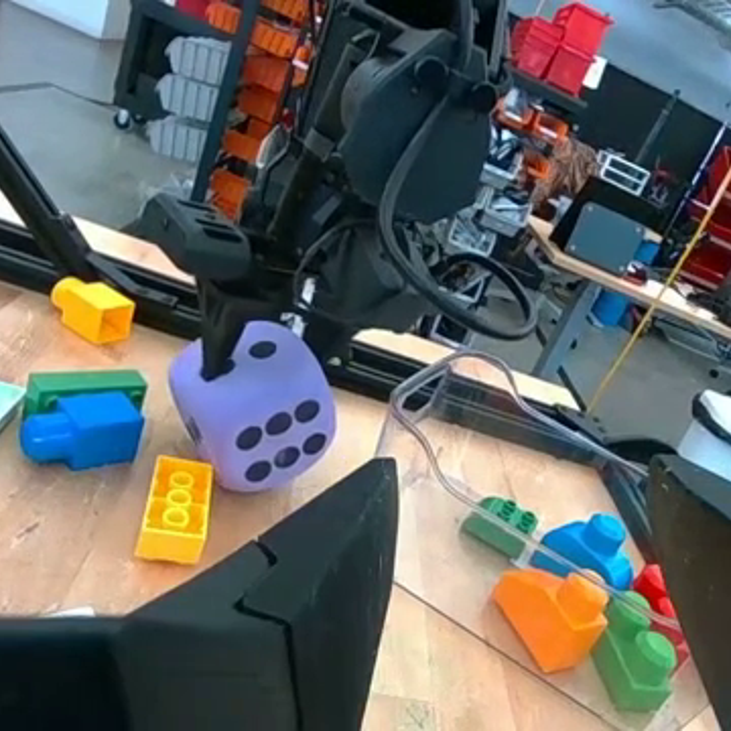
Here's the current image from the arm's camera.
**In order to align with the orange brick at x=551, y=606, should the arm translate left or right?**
My answer: right.

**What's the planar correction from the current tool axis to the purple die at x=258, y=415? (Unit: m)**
The sideways and vertical offset from the gripper's axis to the purple die at x=258, y=415 is 0.129 metres to the left and 0.106 metres down.

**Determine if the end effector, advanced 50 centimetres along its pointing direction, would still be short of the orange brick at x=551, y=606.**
No.

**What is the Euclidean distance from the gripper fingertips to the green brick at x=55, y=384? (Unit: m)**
About 0.373 metres straight-line.

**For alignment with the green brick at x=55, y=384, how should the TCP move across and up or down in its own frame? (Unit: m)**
In gripper coordinates, pointing the fingers straight at the green brick at x=55, y=384 calls for a shift of 0.251 metres to the left and 0.089 metres down.

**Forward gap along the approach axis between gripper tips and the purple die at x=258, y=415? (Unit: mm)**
Around 256 millimetres forward.

